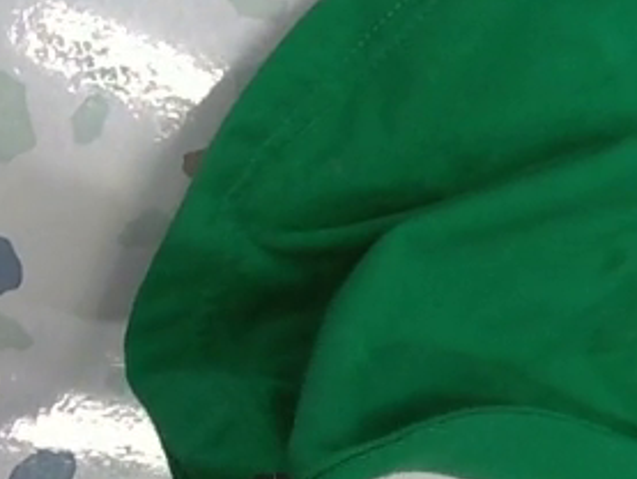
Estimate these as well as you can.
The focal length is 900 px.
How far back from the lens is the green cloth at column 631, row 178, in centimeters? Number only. 24.8
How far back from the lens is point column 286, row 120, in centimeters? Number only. 21.1
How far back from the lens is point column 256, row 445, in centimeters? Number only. 20.0
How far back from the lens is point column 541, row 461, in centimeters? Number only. 25.0
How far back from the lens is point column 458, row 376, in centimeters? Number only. 23.7
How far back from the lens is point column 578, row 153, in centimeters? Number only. 24.9
